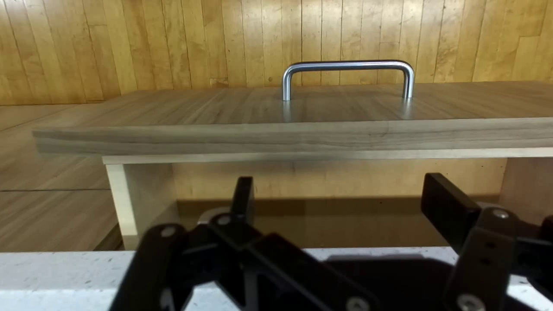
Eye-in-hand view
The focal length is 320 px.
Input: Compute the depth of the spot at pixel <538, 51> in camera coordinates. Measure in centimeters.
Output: I'd estimate 93.7 cm.
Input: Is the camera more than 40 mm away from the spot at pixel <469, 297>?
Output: yes
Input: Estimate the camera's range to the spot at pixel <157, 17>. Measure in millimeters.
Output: Roughly 932 mm from the viewpoint.
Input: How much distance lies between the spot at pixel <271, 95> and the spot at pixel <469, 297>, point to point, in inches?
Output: My estimate is 9.5 in.
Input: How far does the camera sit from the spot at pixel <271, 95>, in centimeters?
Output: Approximately 29.1 cm.
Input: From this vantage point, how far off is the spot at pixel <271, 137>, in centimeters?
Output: Somewhere near 20.3 cm.
